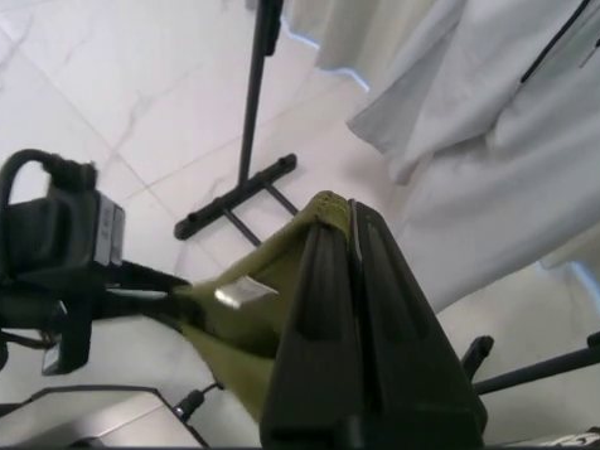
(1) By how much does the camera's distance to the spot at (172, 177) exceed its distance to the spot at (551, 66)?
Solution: 70.9 cm
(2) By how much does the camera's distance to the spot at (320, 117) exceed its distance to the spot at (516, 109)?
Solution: 85.8 cm
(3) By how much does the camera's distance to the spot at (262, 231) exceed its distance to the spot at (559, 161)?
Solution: 68.5 cm
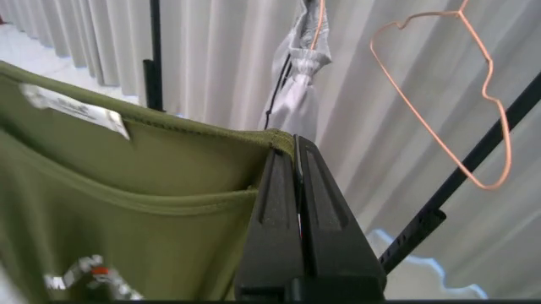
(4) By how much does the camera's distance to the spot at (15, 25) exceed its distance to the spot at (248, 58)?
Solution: 90.1 cm
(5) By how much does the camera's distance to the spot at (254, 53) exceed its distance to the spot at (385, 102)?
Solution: 21.1 cm
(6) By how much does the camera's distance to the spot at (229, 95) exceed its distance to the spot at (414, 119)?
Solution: 44.5 cm
